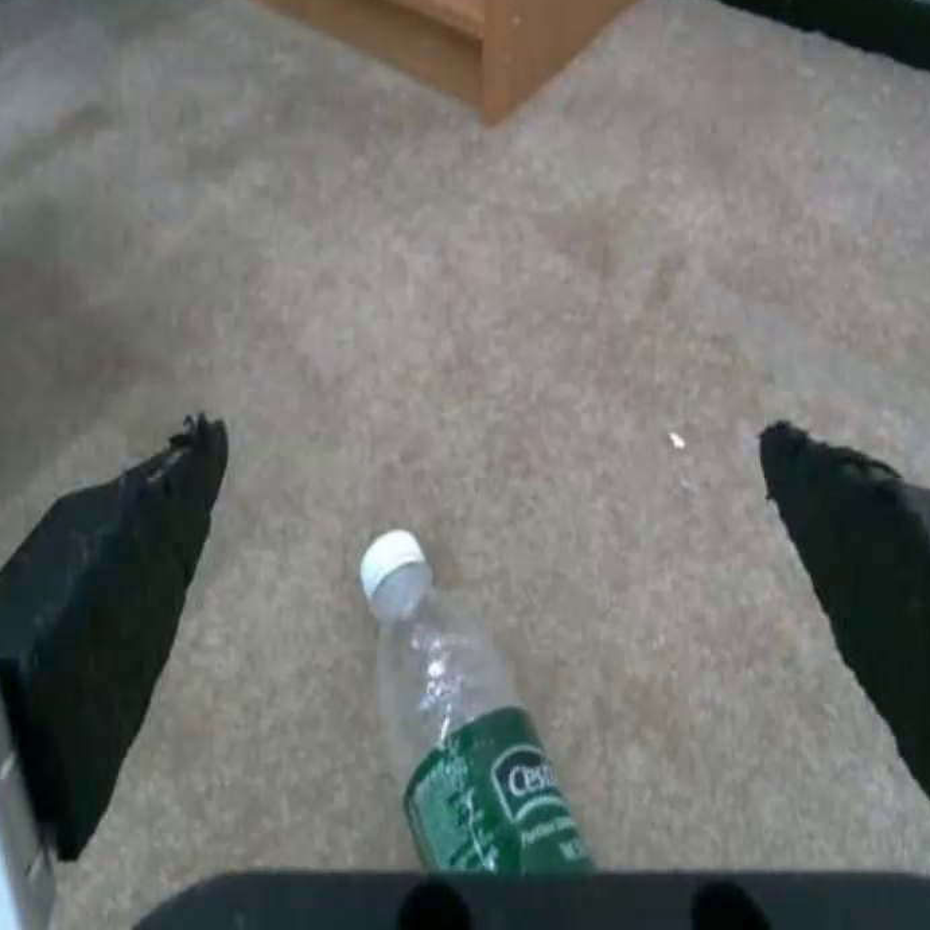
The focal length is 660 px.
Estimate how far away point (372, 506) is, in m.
0.372
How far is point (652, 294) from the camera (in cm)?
46.7
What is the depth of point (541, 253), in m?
0.491
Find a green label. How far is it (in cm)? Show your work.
Location: (489, 810)
Edge pixels: (415, 845), (557, 785)
Span in pixels = sqrt((557 - 415)**2 + (845 - 785)**2) = 154 px
Actual span ~ 5.6 cm
Depth = focal length * actual span / span in pixels = 660 * 5.6 / 154 = 24.0 cm
